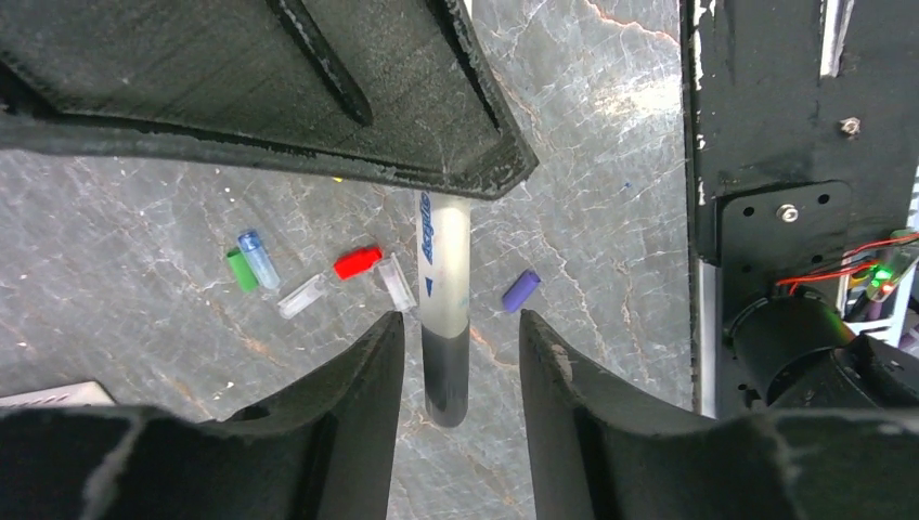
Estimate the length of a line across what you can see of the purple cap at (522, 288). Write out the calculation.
True span ≈ 3.4 cm
Opposite edges: (505, 309), (536, 273)
Span in the image = √((536 − 505)² + (309 − 273)²) = 48 px
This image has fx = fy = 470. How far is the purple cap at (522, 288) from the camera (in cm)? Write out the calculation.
Distance = focal length × true span / span in the image = 470 × 3.4 / 48 = 33.3 cm
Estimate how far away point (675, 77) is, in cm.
25.4
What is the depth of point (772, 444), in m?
0.033
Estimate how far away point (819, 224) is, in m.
0.277
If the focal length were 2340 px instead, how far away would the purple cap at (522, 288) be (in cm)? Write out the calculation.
Distance = focal length × true span / span in the image = 2340 × 3.4 / 48 = 165.8 cm
